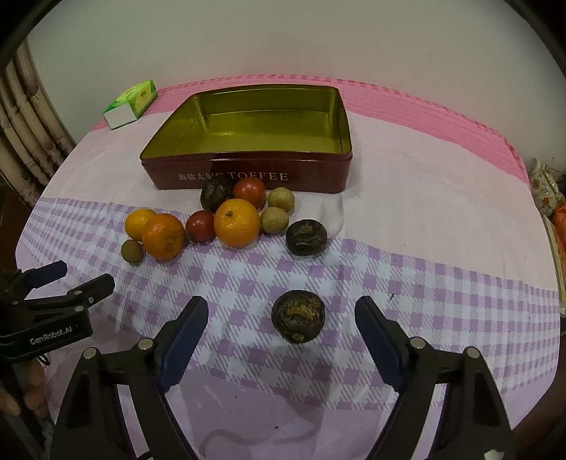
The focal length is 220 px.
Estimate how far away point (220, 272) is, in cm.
18.3
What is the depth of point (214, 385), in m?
0.140
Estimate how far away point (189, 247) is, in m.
0.197
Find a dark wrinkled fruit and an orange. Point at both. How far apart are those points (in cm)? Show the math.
Dark wrinkled fruit: pixel (297, 313), depth ≈ 14.5 cm
Orange: pixel (236, 218), depth ≈ 17.2 cm
Gap across the image ≈ 8.3 cm
Depth gap = 17.2 − 14.5 = 2.7 cm
Total distance = √(gap across the image² + depth gap²) = √(8.3² + 2.7²) = 8.7 cm
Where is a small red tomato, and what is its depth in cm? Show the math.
Pixel: (199, 227)
Edge pixels: (198, 210), (201, 244)
Apparent span = √((201 − 198)² + (244 − 210)²) = 34 px
Physical span ≈ 3.0 cm
Distance from the camera = focal length × physical span ÷ apparent span = 220 × 3.0 ÷ 34 = 19.4 cm
